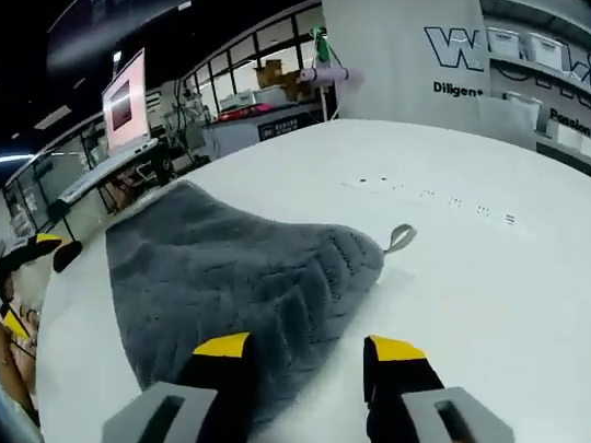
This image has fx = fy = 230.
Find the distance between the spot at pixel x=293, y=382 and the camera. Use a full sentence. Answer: The range from the camera to the spot at pixel x=293, y=382 is 105 millimetres.
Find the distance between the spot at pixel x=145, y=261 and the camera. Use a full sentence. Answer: The range from the camera to the spot at pixel x=145, y=261 is 204 millimetres.
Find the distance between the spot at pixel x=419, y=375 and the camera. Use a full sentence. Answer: The range from the camera to the spot at pixel x=419, y=375 is 60 millimetres.
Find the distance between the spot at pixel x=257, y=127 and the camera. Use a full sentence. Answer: The range from the camera to the spot at pixel x=257, y=127 is 1978 millimetres.
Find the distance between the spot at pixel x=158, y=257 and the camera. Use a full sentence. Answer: The range from the camera to the spot at pixel x=158, y=257 is 204 millimetres.
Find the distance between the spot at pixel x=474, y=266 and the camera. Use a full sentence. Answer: The range from the camera to the spot at pixel x=474, y=266 is 165 millimetres.
